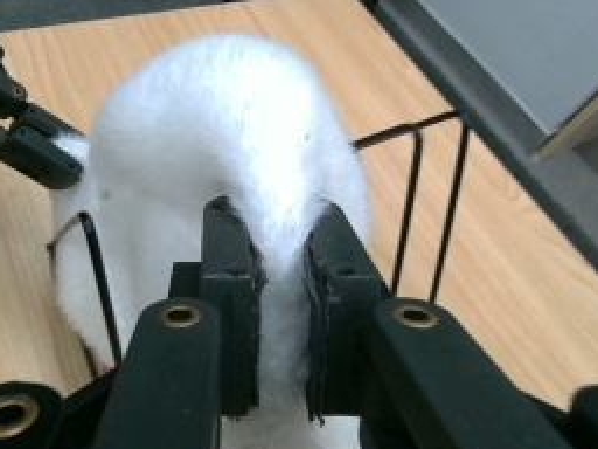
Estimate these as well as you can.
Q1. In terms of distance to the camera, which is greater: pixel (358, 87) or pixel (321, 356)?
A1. pixel (358, 87)

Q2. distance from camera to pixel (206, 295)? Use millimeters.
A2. 79

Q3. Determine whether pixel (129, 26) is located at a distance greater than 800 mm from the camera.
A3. nope

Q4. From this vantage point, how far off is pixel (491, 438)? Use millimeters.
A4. 53

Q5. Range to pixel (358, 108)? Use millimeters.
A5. 467

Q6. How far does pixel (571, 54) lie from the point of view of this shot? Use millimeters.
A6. 1326

